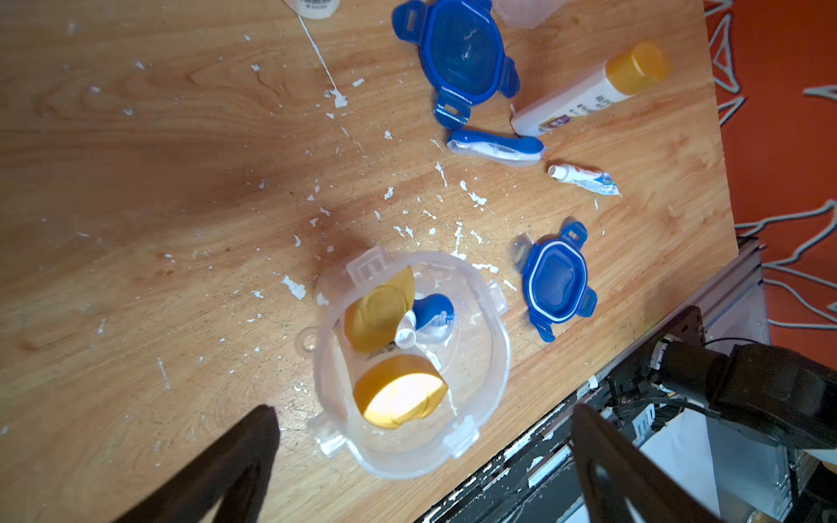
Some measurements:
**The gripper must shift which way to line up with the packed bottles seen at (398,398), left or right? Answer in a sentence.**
Relative to my fingers, the packed bottles seen at (398,398) are on my left.

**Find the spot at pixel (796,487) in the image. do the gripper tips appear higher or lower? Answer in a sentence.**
In the image, the gripper tips appear higher than the spot at pixel (796,487).

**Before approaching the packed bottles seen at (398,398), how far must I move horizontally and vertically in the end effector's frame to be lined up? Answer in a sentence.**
Aligning the claw with the packed bottles seen at (398,398) in the tool frame takes 0.4 in to the left and 0.8 in down.

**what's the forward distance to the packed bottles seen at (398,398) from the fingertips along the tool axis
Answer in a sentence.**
To be level with the packed bottles seen at (398,398), the gripper must still advance 0.9 in.

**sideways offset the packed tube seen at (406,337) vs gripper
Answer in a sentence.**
The lateral shift required before the jaws line up with the packed tube seen at (406,337) is 0.3 in to the left.

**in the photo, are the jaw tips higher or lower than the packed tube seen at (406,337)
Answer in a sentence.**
In the photo, the jaw tips appear lower than the packed tube seen at (406,337).

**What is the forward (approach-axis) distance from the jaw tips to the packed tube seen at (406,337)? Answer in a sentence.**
Counting only the direction the gripper points, the packed tube seen at (406,337) is ahead of the jaw tips by 1.7 in.

